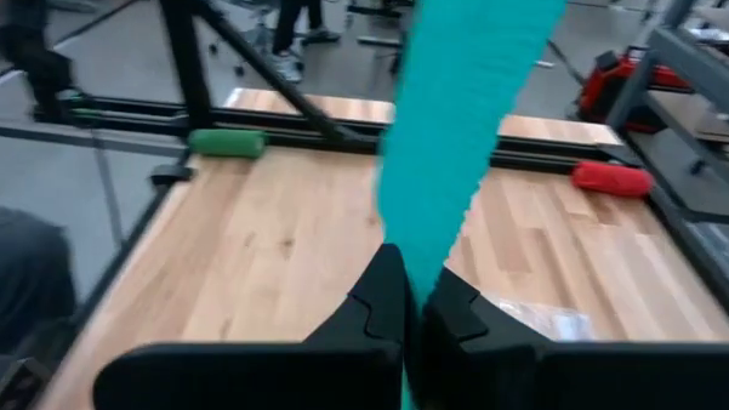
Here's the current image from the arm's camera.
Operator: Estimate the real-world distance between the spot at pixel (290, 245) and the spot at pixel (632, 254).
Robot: approximately 46.7 cm
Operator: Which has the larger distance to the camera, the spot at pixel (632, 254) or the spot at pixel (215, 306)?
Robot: the spot at pixel (632, 254)
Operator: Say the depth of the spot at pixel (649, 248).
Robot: approximately 55.0 cm
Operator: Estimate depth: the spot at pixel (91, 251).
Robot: approximately 145.3 cm
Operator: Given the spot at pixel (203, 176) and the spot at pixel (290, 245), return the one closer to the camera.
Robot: the spot at pixel (290, 245)
